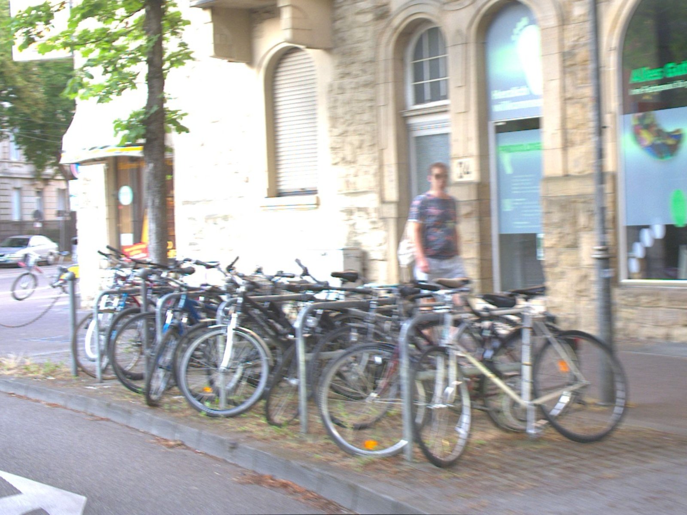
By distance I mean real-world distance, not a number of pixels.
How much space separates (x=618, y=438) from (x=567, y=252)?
6972 millimetres

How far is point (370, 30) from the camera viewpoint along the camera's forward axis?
736 inches

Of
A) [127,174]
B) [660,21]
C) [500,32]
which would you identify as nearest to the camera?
[660,21]

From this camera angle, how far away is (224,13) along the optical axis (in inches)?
791

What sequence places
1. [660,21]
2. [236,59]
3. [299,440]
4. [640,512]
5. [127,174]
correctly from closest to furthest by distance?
[640,512]
[299,440]
[660,21]
[236,59]
[127,174]

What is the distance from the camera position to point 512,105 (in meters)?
16.7

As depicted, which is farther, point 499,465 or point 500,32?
point 500,32

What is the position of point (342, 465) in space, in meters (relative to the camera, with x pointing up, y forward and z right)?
(-1.24, 8.89, -0.01)

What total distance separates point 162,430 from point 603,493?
452cm

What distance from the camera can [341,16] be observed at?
1905 centimetres

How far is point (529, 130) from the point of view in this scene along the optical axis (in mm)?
17170

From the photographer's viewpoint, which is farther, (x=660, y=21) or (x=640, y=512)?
(x=660, y=21)

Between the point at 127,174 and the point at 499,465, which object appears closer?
the point at 499,465

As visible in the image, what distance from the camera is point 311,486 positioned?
8.64 meters

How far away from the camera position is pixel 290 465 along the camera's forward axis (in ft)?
29.6

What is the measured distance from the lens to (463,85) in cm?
1710

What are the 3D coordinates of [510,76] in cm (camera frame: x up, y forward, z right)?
(205, 1676, 190)

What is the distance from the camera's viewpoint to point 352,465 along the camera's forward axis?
8.85 meters

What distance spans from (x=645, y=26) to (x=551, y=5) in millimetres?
1396

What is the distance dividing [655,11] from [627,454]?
713 cm

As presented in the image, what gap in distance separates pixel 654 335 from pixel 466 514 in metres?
7.71

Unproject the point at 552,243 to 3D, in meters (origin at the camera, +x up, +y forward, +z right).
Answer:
(0.16, 17.74, 2.52)

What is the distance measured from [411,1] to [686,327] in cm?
595
